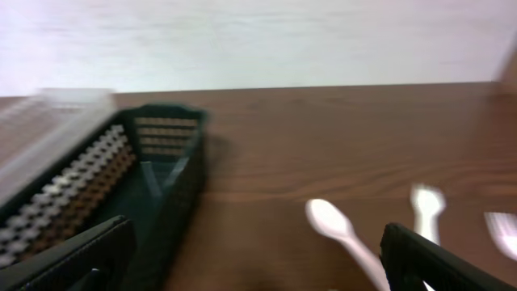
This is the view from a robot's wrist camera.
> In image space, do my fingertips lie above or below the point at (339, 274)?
above
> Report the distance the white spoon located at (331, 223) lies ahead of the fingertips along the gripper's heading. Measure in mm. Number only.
145
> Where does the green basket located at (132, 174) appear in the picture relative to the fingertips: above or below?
above
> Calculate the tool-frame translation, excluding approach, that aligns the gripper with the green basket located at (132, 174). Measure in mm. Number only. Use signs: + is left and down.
[172, 115]
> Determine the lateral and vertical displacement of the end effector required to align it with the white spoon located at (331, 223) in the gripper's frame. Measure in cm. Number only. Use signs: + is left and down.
[-7.9, 11.9]
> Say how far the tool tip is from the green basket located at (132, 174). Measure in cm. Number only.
31.4
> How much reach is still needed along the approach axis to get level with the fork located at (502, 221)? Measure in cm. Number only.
14.7
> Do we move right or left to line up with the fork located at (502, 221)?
right
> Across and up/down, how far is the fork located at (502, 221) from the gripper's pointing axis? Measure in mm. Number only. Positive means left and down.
[-260, 118]
